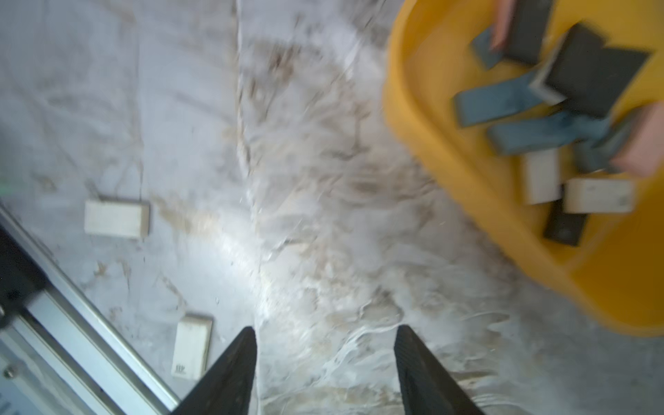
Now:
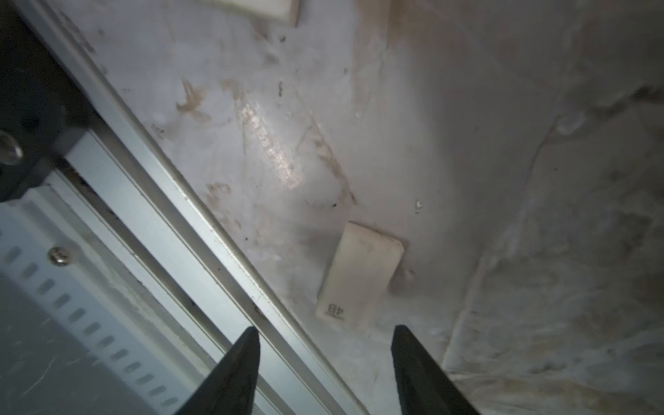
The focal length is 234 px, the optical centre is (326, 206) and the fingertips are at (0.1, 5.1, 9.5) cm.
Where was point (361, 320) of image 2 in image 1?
[195, 372]
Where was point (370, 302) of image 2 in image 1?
[197, 359]
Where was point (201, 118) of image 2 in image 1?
[106, 277]
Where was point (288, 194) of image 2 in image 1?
[153, 306]
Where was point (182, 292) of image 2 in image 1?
[94, 382]
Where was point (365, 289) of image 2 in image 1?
[193, 352]
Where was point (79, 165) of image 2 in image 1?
[34, 311]
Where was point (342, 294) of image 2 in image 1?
[182, 357]
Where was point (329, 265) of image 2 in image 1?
[174, 342]
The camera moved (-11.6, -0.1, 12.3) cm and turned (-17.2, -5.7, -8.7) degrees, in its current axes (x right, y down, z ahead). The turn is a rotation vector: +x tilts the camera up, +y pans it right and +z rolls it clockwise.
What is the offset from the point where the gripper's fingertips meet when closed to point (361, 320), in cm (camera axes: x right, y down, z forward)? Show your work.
In image 1: (195, 372)
Lens distortion: small
Corrected for the turn = (195, 372) rotated by (17.2, 5.7, 8.7) degrees = (224, 263)
Parallax in x = 224 − 361 = -137 px
Pixels from centre = 224 − 326 = -102 px
Depth = (focal length × move right − pixels from centre × move ahead) ÷ parallax = (234 × (-11.6) − (-102) × 12.3) ÷ (-137) = (-2714.4 − (-1254.6)) ÷ (-137) = -1459.8 ÷ (-137) = 10.7 cm
Right of the camera ≈ 1.6 cm
Down from the camera ≈ 4.9 cm
From the fingertips = (right, down, depth) − fingertips = (1.6, 4.9, 10.7) − (0.1, 5.1, 9.5) = (1.5, -0.2, 1.2) cm
Would the fingertips close on that exact spot? maybe
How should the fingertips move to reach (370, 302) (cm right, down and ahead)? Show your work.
In image 1: (197, 359)
Lens distortion: small
Corrected for the turn = (197, 359) rotated by (17.2, 5.7, 8.7) degrees = (226, 253)
Parallax in x = 226 − 370 = -144 px
Pixels from centre = 226 − 326 = -100 px
Depth = (focal length × move right − pixels from centre × move ahead) ÷ parallax = (234 × (-11.6) − (-100) × 12.3) ÷ (-144) = (-2714.4 − (-1230)) ÷ (-144) = -1484.4 ÷ (-144) = 10.3 cm
Right of the camera ≈ 1.9 cm
Down from the camera ≈ 4.0 cm
From the fingertips = (right, down, depth) − fingertips = (1.9, 4.0, 10.3) − (0.1, 5.1, 9.5) = (1.8, -1.1, 0.8) cm
Would the fingertips close on that exact spot? maybe
